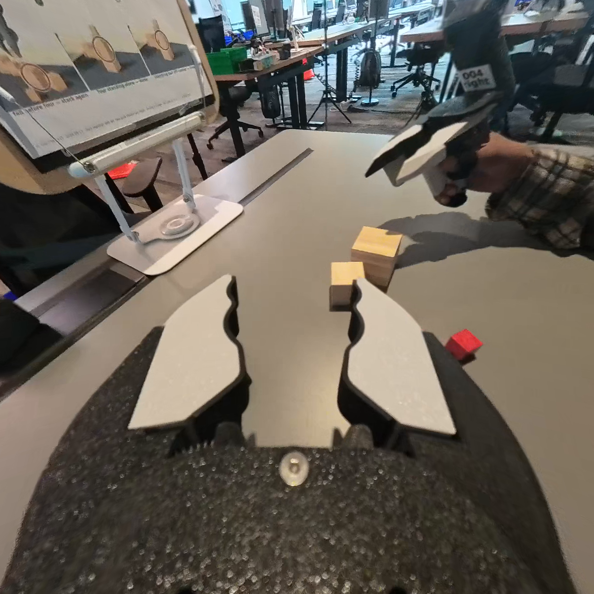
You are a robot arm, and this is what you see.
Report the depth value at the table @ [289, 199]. 0.508 m.
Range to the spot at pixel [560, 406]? 0.216 m.
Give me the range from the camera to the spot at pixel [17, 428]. 0.256 m.
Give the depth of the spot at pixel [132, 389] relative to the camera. 0.068 m.
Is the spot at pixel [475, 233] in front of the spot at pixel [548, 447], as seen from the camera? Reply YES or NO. NO.
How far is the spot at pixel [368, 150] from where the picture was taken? 0.621 m.
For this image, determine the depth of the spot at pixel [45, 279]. 0.848 m.
